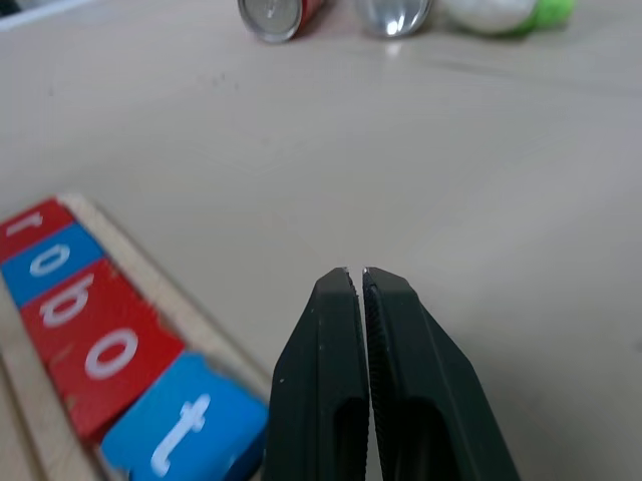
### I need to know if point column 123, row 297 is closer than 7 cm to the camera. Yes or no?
No.

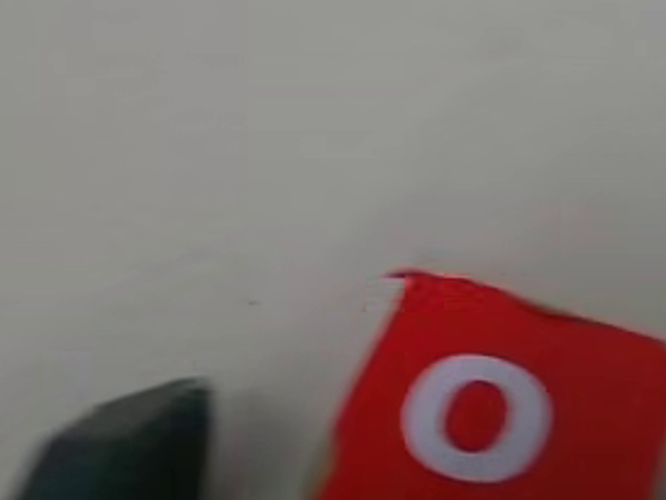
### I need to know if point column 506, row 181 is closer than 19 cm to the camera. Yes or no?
Yes.

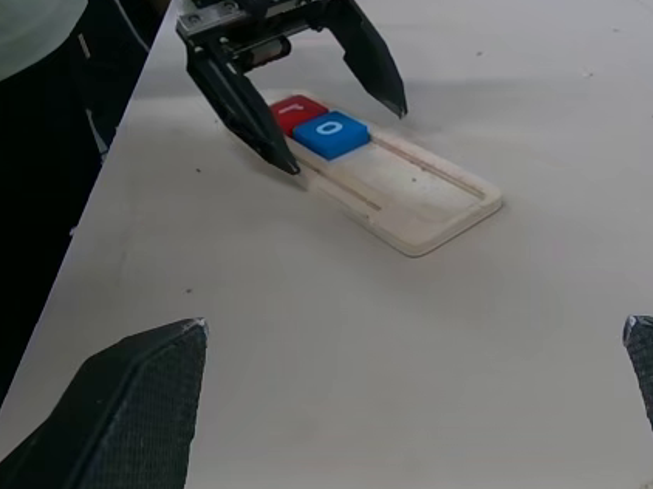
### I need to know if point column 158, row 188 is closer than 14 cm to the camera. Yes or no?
No.

